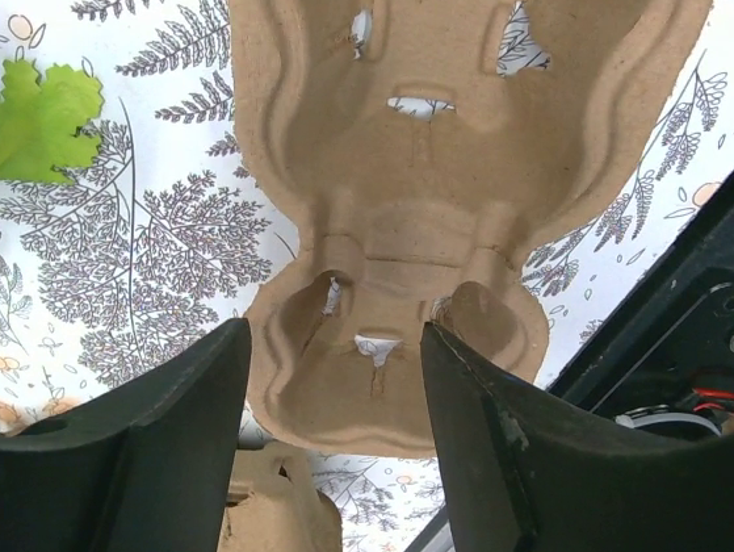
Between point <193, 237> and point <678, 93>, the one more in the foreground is point <678, 93>.
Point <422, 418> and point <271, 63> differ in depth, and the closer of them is point <271, 63>.
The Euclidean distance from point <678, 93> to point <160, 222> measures 187 millimetres.
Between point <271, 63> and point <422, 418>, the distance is 156 millimetres.
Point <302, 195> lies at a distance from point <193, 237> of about 78 millimetres.
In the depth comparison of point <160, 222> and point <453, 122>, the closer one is point <453, 122>.
